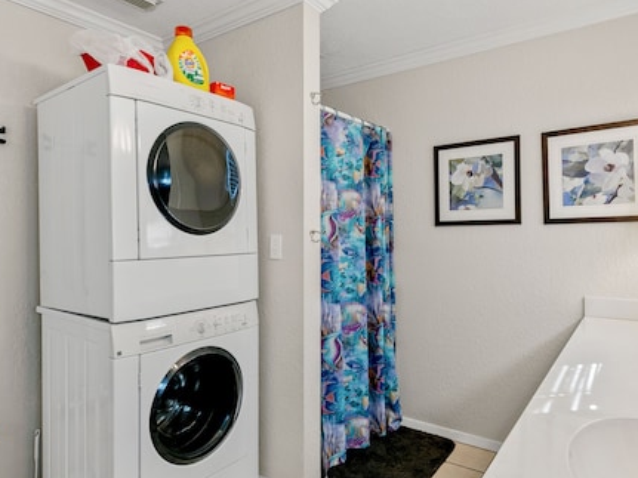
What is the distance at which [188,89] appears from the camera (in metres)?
1.85

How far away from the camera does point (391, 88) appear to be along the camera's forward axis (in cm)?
296

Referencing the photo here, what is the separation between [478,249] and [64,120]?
219 cm

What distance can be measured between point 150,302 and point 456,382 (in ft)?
6.21

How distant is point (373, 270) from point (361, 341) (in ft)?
1.48

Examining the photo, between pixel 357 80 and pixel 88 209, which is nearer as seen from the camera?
pixel 88 209

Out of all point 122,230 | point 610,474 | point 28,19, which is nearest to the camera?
point 610,474

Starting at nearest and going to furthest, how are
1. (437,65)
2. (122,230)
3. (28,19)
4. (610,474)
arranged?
(610,474)
(122,230)
(28,19)
(437,65)

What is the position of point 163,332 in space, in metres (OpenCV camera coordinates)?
(-0.60, 0.36, 1.71)

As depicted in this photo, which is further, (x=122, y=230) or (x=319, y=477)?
(x=319, y=477)

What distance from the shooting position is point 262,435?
7.22 feet

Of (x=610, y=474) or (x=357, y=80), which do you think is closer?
(x=610, y=474)

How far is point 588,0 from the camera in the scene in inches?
86.8

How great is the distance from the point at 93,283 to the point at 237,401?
31.9 inches

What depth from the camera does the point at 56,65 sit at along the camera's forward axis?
224 cm

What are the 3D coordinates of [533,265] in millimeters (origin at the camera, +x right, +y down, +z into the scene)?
(1182, 150, 2443)

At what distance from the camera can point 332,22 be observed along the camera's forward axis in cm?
243

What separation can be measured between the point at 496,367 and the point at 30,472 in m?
2.48

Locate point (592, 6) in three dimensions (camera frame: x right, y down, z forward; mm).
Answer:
(1349, -1139, 2252)

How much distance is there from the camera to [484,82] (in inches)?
103

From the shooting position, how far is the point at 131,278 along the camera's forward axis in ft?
5.38

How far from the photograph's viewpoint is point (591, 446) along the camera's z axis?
92 centimetres

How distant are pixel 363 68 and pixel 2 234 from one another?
228cm
